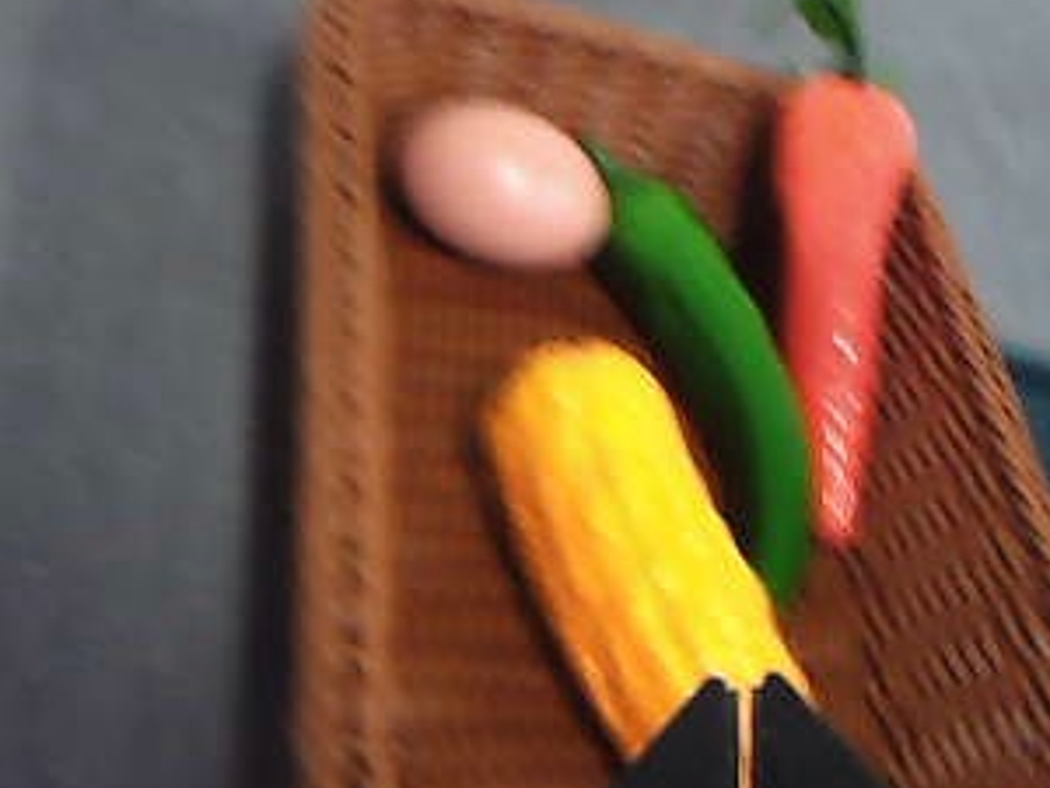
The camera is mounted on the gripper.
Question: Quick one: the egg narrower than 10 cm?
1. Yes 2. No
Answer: 1

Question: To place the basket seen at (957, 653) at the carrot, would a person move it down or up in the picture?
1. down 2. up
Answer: 2

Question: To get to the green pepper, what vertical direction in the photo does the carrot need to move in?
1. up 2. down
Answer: 2

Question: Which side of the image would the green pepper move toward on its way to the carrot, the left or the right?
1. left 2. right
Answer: 2

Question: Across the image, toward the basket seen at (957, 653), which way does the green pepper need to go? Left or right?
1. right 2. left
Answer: 1

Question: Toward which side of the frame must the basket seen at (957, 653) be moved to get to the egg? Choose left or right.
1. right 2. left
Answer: 2

